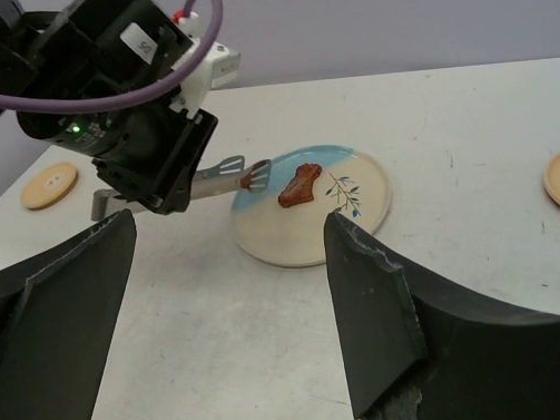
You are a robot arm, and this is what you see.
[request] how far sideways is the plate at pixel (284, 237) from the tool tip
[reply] right by 51 millimeters
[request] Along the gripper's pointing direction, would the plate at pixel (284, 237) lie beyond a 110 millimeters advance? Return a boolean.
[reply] true
